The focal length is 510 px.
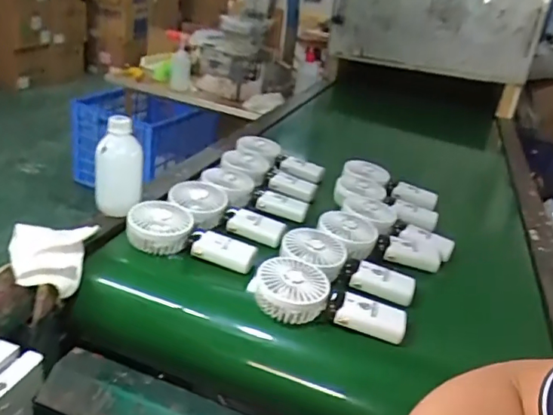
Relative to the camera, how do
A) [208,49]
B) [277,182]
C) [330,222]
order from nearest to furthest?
[330,222] < [277,182] < [208,49]

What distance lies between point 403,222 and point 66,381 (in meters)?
0.55

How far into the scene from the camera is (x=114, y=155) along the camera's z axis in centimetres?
71.8

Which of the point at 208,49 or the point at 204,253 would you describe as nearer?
the point at 204,253

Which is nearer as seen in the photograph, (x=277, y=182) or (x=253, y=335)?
(x=253, y=335)

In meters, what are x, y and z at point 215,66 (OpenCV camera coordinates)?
(-0.180, -0.418, 1.512)

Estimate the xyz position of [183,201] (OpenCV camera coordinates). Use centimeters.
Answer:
(-13.7, -0.8, 75.6)

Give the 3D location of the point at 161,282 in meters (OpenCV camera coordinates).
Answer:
(-0.159, 0.103, 0.704)

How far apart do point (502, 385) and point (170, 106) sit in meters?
2.01

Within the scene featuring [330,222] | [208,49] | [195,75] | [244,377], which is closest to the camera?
[244,377]

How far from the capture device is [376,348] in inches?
23.78

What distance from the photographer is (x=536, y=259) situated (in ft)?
2.82

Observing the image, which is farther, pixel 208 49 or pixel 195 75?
pixel 195 75

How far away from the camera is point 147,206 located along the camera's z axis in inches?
27.66

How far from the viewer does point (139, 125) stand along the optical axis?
2.08m

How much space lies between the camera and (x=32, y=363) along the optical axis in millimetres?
398

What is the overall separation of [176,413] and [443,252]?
45.2 centimetres

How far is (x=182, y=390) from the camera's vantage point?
66.4 centimetres

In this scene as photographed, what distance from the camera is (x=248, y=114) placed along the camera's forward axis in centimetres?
163.9

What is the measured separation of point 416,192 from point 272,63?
89.9 centimetres

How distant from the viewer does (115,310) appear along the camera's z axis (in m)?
0.65

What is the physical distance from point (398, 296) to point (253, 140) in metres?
0.47

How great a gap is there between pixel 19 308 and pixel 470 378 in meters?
0.48
